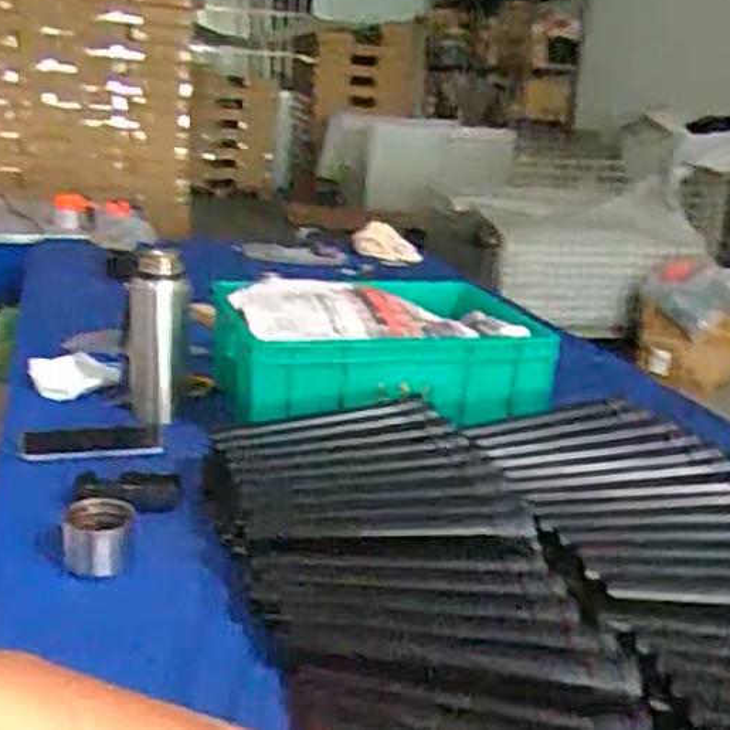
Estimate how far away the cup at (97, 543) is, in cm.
78.1
